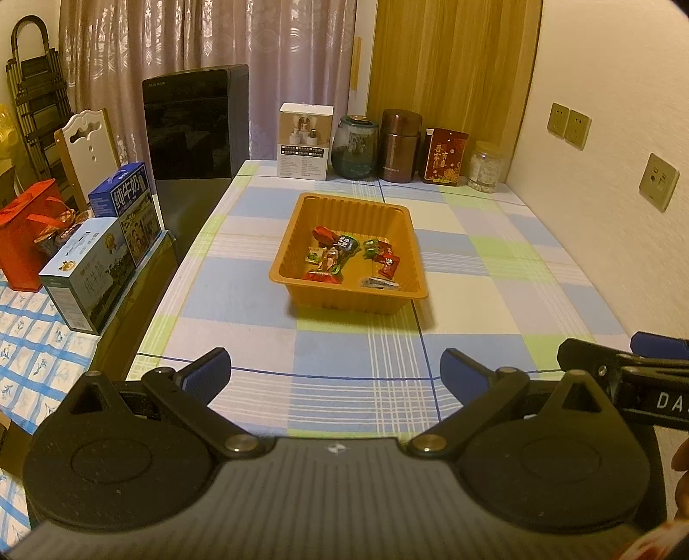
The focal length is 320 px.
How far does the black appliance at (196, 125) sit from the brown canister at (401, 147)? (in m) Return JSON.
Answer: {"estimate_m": 0.638}
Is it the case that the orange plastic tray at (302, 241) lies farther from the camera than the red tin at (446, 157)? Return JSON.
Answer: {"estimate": false}
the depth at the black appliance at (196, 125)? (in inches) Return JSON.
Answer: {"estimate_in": 34.9}
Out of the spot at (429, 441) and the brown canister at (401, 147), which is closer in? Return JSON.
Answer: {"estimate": "spot at (429, 441)"}
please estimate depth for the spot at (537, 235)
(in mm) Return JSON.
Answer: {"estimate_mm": 706}
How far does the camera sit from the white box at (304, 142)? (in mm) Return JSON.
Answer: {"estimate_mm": 756}
